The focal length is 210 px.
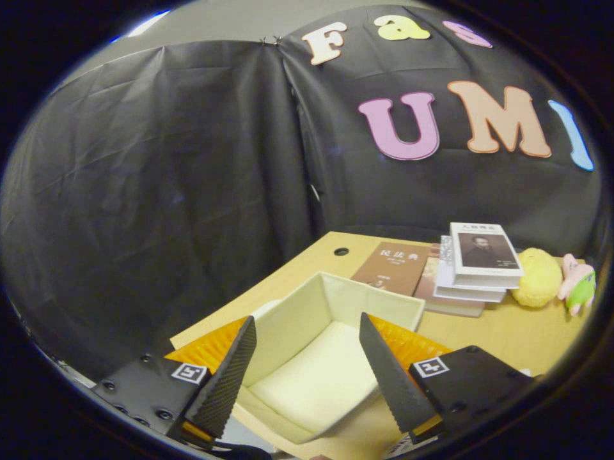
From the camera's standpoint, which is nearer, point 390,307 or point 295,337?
point 390,307

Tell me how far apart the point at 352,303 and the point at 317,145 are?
33.77 inches

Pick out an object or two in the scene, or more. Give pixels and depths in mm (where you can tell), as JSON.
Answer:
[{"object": "open cream storage box", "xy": [310, 306], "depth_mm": 359}, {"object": "yellow plush ball", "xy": [537, 278]}, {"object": "pink-and-green plush toy", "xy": [579, 284]}, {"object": "wooden table", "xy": [508, 332]}, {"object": "brown book", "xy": [393, 268], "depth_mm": 516}]

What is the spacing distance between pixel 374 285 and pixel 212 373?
1.520ft

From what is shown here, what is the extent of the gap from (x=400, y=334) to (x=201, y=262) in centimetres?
75.0

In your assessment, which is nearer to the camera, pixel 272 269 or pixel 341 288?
pixel 341 288

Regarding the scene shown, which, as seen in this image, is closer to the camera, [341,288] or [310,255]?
[341,288]

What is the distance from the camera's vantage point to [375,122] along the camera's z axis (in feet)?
2.475

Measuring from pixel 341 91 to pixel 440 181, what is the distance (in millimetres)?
647

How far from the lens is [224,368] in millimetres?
69

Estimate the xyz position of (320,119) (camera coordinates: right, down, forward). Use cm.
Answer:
(6.6, -62.5, 89.4)

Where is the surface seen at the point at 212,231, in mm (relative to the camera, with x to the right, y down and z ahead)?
(-355, 4, 729)

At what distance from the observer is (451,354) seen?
6.0 centimetres

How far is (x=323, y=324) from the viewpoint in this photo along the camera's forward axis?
39.4cm

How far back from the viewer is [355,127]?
819 mm

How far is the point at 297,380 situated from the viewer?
28.7 centimetres

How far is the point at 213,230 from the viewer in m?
0.735

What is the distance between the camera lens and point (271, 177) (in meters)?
0.899
